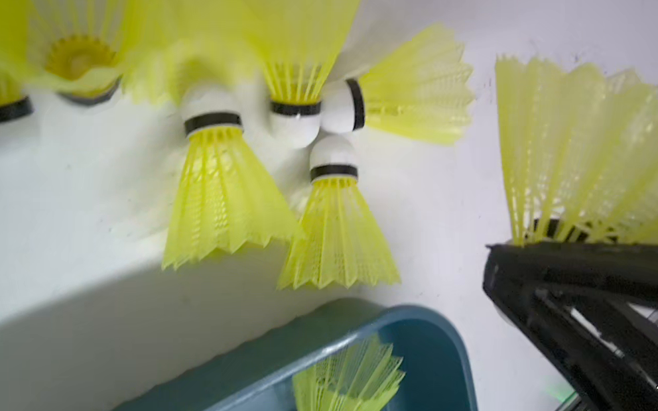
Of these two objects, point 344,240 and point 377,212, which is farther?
point 377,212

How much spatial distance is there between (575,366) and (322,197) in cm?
13.6

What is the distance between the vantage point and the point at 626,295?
11.6cm

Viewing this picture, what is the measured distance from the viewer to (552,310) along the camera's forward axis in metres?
0.14

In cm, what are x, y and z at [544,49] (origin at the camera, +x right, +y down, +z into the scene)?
(16.6, -11.2, 34.3)

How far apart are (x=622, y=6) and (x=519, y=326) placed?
0.37 meters

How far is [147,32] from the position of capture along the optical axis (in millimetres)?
162

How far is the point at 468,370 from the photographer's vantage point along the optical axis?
0.24m

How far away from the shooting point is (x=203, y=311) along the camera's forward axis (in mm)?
229

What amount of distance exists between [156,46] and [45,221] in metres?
0.09

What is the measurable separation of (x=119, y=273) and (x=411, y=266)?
174mm

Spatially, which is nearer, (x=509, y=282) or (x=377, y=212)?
(x=509, y=282)

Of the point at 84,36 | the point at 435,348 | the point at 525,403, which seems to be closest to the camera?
the point at 84,36

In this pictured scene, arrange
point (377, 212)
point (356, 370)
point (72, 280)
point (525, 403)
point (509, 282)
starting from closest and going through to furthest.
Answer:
point (509, 282) → point (72, 280) → point (356, 370) → point (377, 212) → point (525, 403)

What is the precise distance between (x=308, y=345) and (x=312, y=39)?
5.07 inches

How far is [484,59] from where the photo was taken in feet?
1.02

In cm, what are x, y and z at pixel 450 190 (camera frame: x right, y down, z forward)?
(8.4, -0.9, 30.5)

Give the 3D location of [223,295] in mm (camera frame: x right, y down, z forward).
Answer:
(-55, 45, 234)

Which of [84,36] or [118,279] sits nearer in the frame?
[84,36]

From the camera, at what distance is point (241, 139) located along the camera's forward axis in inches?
8.11

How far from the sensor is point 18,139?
0.17 metres

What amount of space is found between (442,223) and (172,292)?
0.18 m

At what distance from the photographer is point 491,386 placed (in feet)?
1.13
